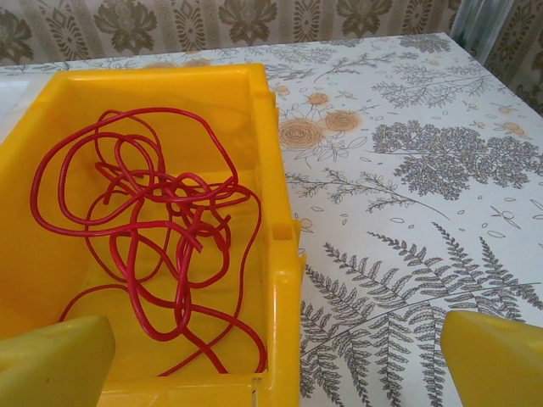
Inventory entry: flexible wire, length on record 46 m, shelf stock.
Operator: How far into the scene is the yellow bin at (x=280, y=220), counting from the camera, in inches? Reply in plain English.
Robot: That's 4.6 inches.
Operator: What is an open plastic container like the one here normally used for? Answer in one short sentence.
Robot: It is normally used for storing and sorting small items or parts.
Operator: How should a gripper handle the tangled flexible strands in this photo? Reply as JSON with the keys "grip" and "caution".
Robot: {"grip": "pinch one exposed loop gently and lift slowly", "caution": "avoid pulling hard, which could tighten the tangle or snag the container"}
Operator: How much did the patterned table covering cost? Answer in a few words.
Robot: Can't tell from the photo.
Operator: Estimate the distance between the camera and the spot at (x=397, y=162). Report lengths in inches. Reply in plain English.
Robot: It's roughly 9.8 inches from the lens.
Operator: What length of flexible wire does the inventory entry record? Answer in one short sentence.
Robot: The entry records a length of 46 m.
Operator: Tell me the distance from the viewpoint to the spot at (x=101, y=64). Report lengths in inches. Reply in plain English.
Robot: Approximately 14.3 inches.
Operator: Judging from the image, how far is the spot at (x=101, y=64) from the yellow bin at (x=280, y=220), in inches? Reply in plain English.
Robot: About 13.8 inches.
